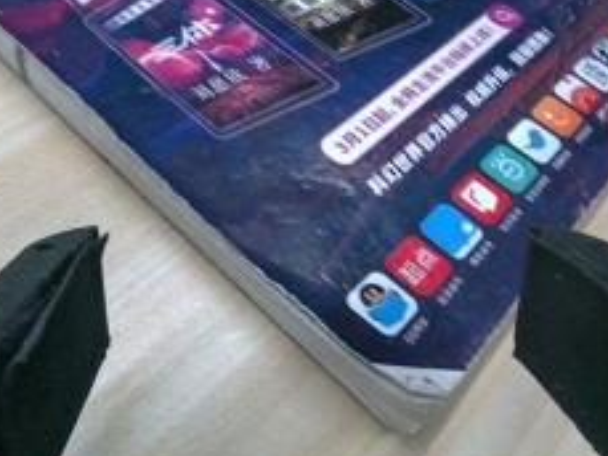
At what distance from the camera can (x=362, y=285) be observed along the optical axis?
131 millimetres

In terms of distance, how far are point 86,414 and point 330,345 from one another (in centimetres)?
5.2

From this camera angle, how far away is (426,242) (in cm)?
14.1

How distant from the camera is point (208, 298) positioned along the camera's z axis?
133 millimetres

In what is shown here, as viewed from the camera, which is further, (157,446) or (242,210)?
(242,210)

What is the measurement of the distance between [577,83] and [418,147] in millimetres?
65

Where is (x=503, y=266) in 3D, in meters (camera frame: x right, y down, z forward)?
(0.048, 0.009, 0.142)

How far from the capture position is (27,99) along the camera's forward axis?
0.502 ft

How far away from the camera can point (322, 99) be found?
0.520ft

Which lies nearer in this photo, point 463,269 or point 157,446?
point 157,446

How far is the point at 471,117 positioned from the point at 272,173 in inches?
2.45

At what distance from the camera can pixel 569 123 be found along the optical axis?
17.2 centimetres

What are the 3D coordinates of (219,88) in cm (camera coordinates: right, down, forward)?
(-2.3, -3.8, 15.4)

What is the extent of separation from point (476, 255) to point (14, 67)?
13.5cm

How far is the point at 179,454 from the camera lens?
0.115 metres

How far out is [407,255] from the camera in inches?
5.44

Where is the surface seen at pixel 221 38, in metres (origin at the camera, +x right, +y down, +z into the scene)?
(-0.024, -0.055, 0.164)

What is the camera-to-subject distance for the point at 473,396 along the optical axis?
0.438 ft

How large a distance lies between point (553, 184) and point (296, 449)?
0.097 metres

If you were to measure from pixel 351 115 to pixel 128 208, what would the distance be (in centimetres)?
6.4
